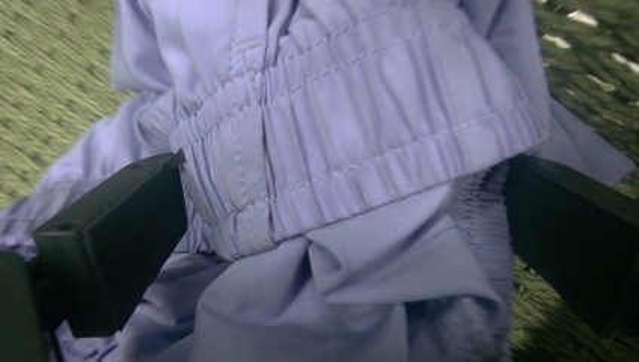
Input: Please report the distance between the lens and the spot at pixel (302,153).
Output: 3.0 inches from the camera.
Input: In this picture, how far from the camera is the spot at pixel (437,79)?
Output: The spot at pixel (437,79) sits about 2.6 inches away.
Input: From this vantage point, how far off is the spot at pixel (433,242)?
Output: Maybe 2.7 inches.
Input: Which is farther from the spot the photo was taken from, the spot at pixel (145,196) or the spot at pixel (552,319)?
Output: The farther one is the spot at pixel (552,319).
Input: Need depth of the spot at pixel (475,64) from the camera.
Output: That's 2.6 inches.
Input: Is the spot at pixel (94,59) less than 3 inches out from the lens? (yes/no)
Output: No.
